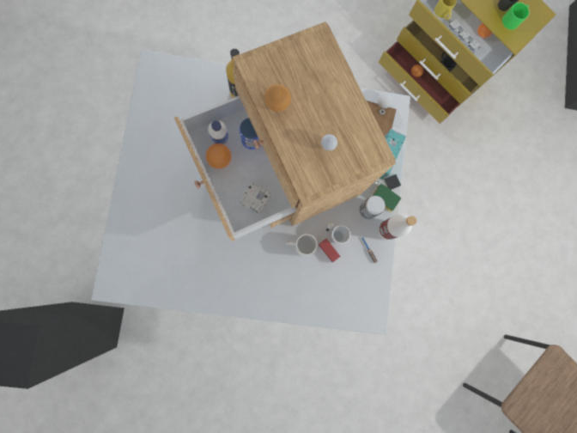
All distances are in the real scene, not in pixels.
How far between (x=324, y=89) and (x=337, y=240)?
61.7 centimetres

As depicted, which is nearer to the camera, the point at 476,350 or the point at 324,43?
the point at 324,43

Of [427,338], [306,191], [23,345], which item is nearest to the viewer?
[306,191]

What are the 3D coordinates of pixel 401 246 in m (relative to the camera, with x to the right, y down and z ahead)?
(0.675, 0.176, 2.617)

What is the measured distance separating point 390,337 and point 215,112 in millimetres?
1713

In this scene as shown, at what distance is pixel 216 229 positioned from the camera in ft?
5.387

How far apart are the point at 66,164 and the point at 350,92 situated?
1.955 metres

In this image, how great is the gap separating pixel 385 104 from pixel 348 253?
0.591 metres

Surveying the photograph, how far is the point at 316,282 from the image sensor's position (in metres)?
1.634

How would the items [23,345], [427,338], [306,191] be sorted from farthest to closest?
1. [427,338]
2. [23,345]
3. [306,191]

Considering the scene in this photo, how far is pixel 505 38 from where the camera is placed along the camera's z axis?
210.1cm

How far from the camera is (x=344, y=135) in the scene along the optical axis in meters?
1.214

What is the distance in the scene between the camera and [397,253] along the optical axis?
8.566 ft

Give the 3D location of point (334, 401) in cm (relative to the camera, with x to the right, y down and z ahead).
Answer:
(26.0, 103.2, 247.9)

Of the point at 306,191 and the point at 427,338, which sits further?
the point at 427,338

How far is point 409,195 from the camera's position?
2.662m

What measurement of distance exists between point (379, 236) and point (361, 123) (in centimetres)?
57.5

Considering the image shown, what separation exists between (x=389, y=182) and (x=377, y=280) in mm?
376

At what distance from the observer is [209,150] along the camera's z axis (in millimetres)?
1434

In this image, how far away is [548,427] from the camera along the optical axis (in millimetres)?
2066

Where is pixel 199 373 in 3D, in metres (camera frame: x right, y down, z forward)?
(-0.479, 0.852, 2.466)

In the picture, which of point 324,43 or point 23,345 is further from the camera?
point 23,345

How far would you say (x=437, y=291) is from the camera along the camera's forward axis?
2591 millimetres
